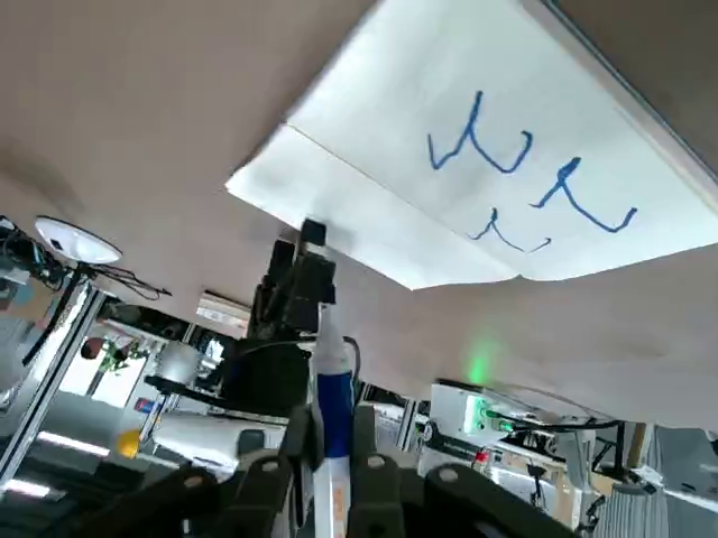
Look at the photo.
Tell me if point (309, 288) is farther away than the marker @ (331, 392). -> yep
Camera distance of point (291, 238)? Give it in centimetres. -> 44.4 centimetres
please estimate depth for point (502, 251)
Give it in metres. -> 0.304 metres
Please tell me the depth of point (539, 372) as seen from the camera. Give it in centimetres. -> 64.6 centimetres
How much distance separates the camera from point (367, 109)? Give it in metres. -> 0.216 metres
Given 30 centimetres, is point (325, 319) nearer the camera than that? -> yep
